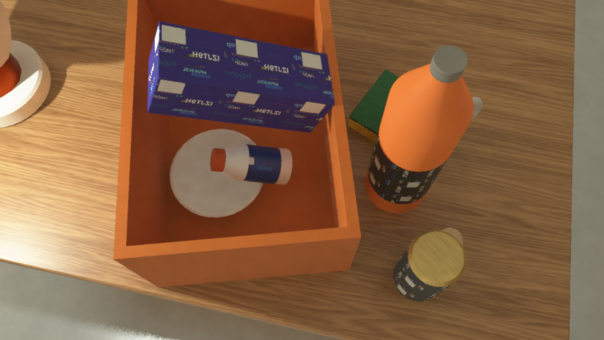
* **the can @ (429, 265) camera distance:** 0.570 m
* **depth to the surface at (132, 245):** 0.534 m
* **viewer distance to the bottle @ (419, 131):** 0.502 m
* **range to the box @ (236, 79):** 0.549 m
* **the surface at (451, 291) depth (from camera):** 0.678 m
